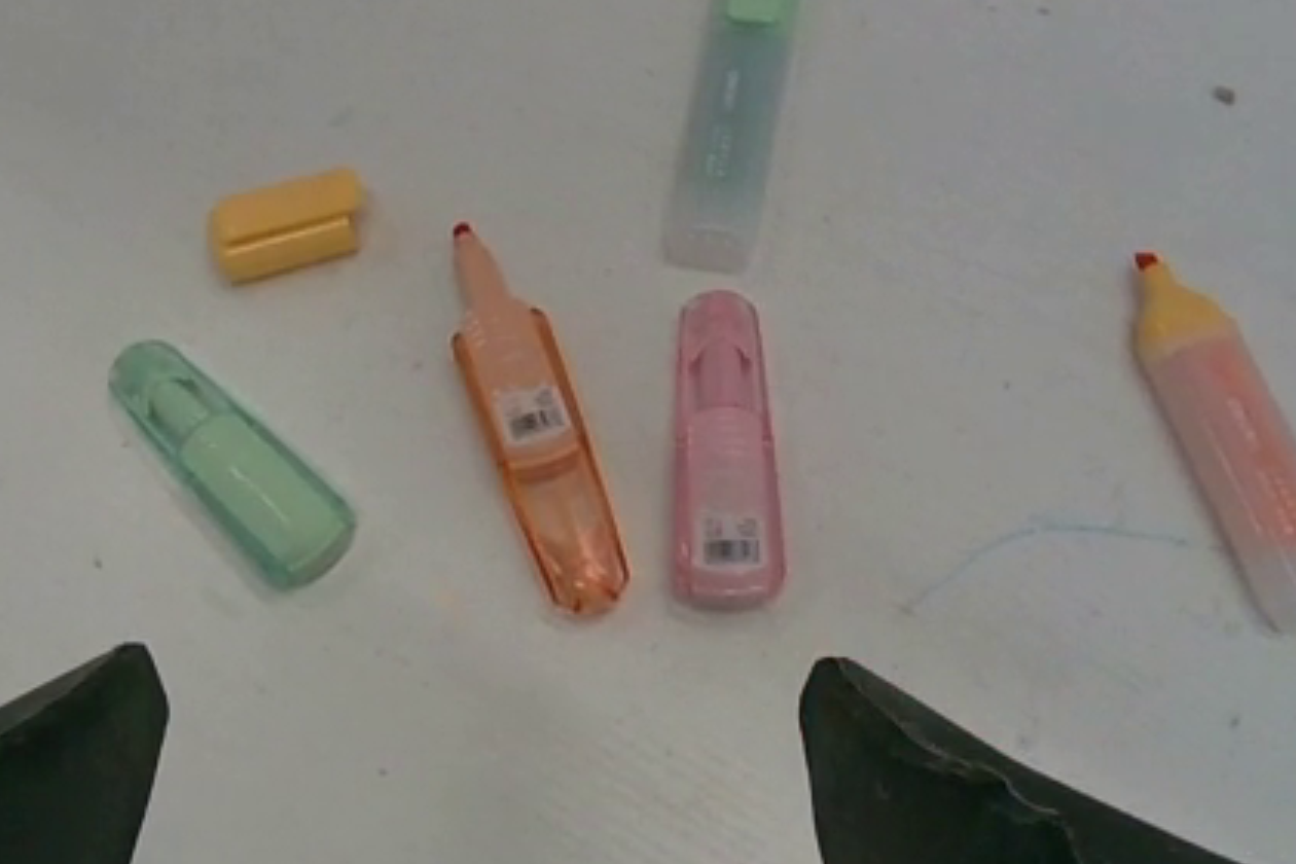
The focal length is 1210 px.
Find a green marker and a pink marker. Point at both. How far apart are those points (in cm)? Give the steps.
Green marker: pixel (285, 516), depth ≈ 30.2 cm
Pink marker: pixel (729, 563), depth ≈ 28.7 cm
Gap across the image ≈ 10.9 cm
Depth gap = 30.2 - 28.7 = 1.5 cm
Distance = sqrt(gap across the image^2 + depth gap^2) = sqrt(10.9^2 + 1.5^2) = 11.0 cm
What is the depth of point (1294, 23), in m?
0.342
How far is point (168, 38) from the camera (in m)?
0.378
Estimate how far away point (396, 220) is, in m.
0.346
